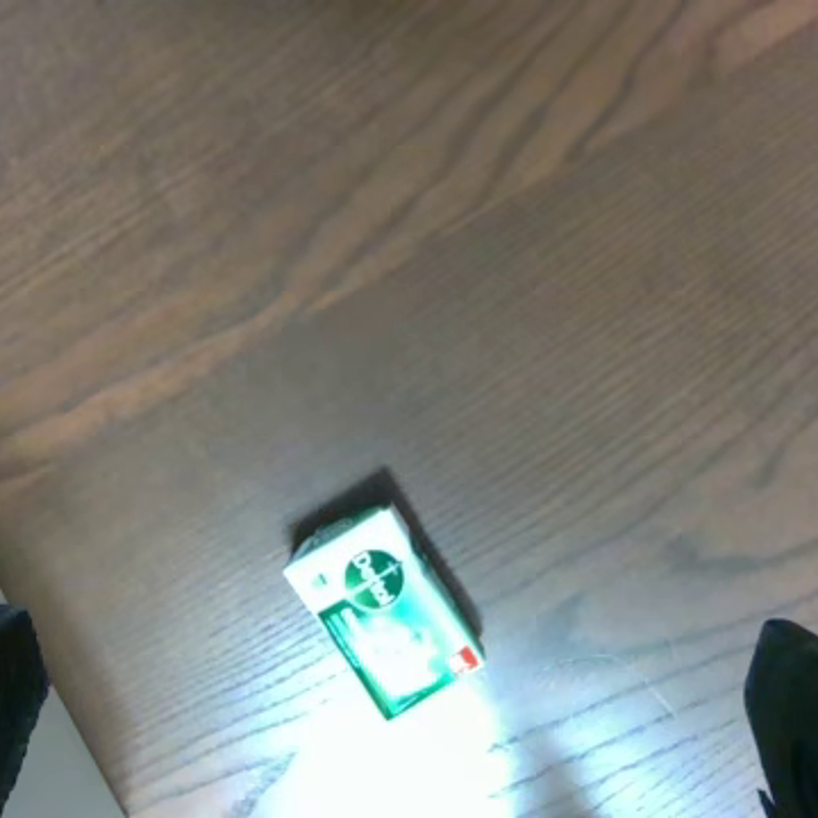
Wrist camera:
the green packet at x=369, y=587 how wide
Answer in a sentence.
Measured across, the green packet at x=369, y=587 comes to 53 millimeters.
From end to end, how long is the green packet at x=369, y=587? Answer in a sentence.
The span of the green packet at x=369, y=587 along its longest direction is 88 millimeters.
